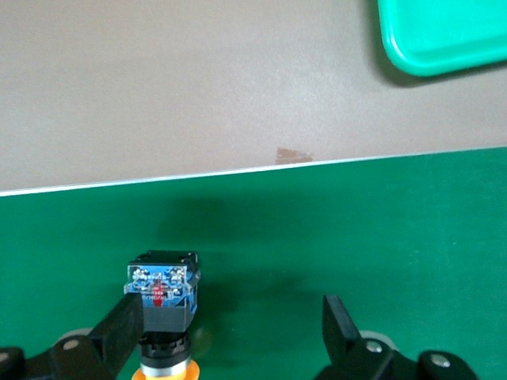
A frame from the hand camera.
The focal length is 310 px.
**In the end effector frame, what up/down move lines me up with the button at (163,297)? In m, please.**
0.006 up

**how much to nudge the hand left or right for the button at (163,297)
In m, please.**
0.036 to the left

